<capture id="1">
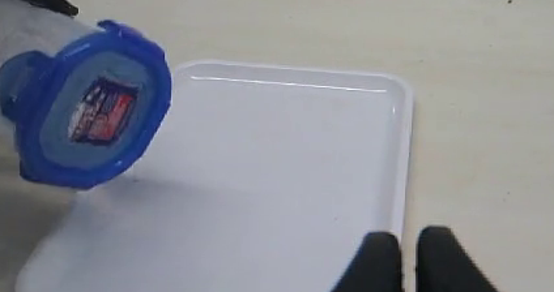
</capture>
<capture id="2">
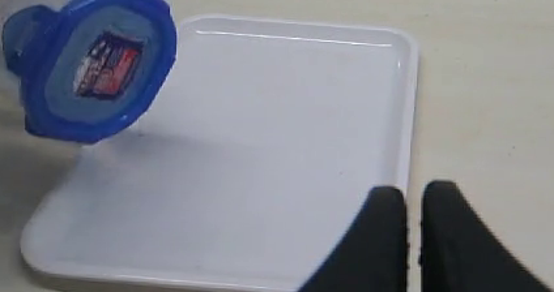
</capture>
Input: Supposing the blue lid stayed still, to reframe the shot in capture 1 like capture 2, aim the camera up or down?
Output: Down.
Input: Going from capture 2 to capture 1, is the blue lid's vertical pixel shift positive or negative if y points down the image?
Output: Positive.
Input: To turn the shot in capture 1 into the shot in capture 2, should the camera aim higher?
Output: No.
